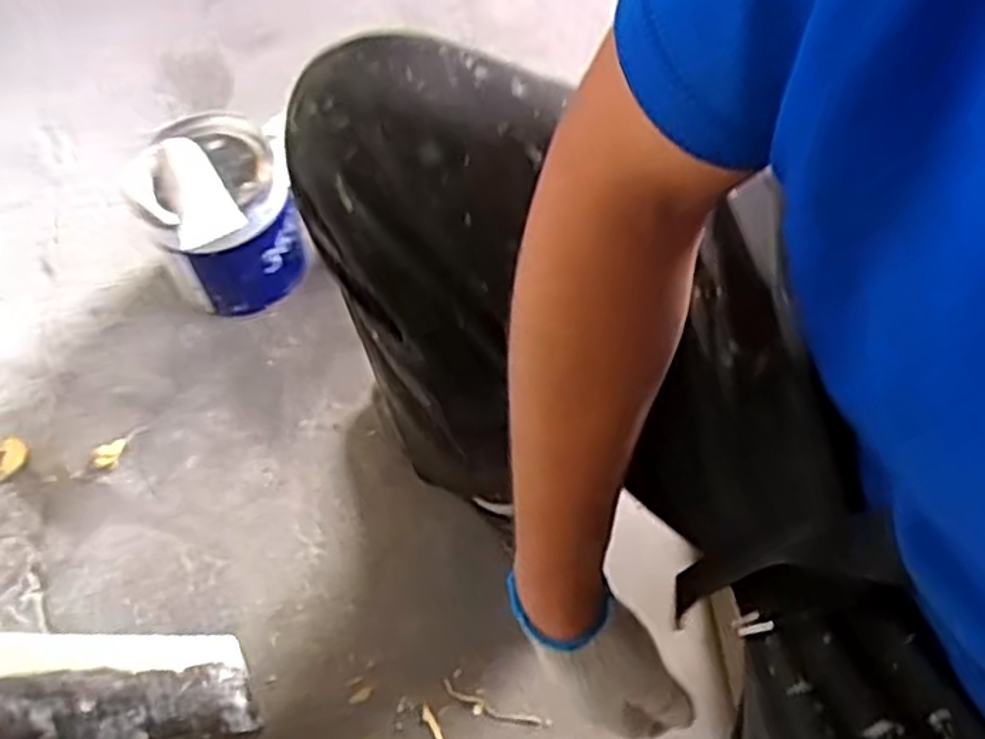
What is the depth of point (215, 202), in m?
0.825
